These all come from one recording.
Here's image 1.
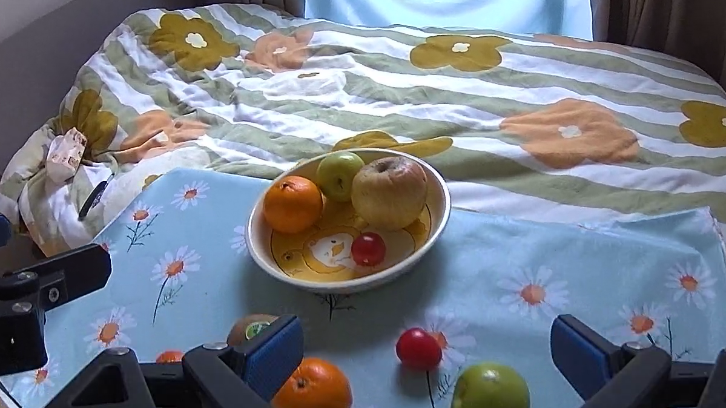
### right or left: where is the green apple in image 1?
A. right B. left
A. right

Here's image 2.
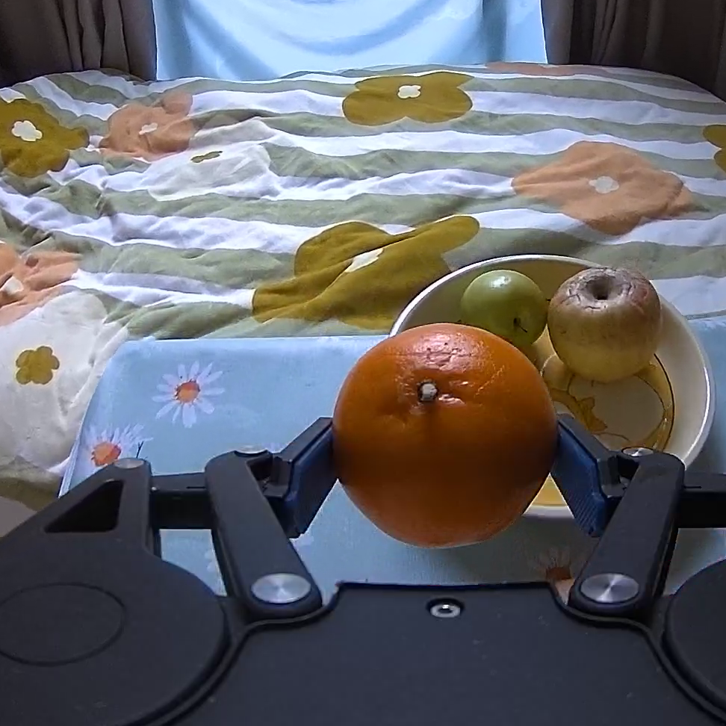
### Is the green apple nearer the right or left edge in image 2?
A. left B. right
B. right

